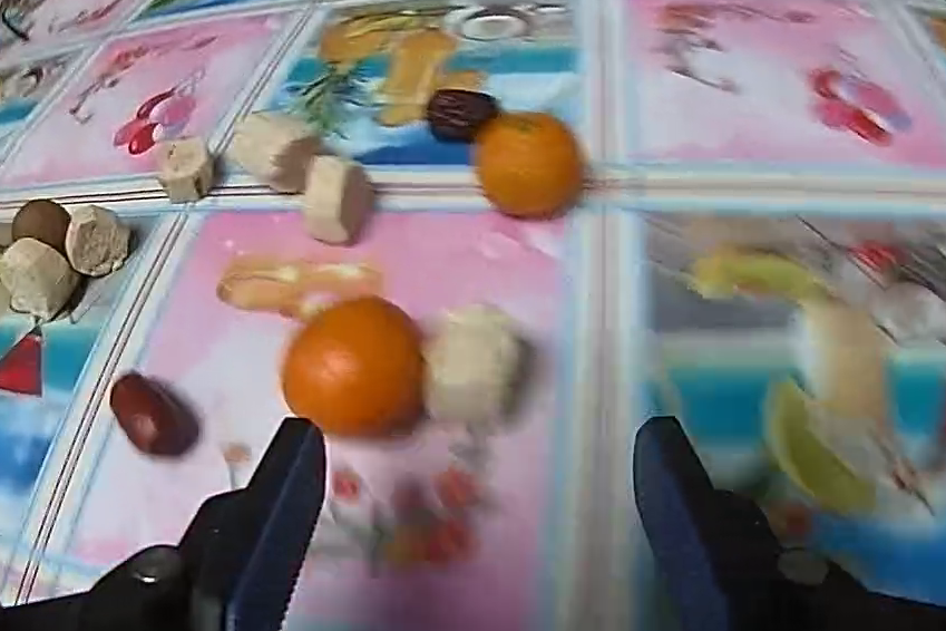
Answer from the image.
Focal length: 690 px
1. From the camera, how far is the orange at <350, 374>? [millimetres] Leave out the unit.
142
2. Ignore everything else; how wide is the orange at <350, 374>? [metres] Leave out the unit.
0.031
